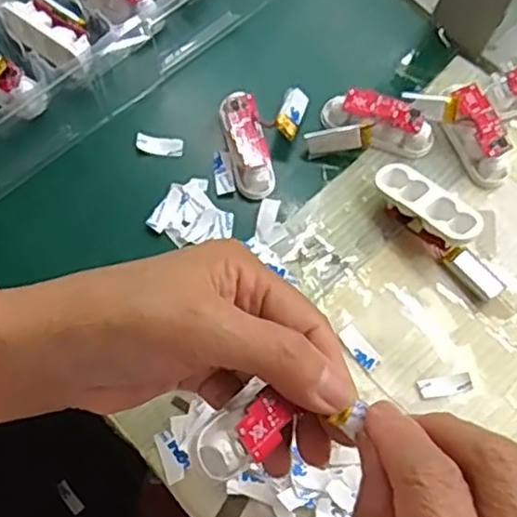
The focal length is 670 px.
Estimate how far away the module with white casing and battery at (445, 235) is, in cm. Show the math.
Opposite edges: (385, 164), (505, 289)
Actual span ~ 9.1 cm
Span in the image = sqrt((505 - 385)**2 + (289 - 164)**2) = 173 px
Depth = focal length * actual span / span in the image = 670 * 9.1 / 173 = 35.2 cm
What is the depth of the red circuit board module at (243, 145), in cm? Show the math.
Opposite edges: (234, 92), (260, 200)
Actual span ~ 6.2 cm
Span in the image = sqrt((260 - 234)**2 + (200 - 92)**2) = 111 px
Depth = focal length * actual span / span in the image = 670 * 6.2 / 111 = 37.4 cm
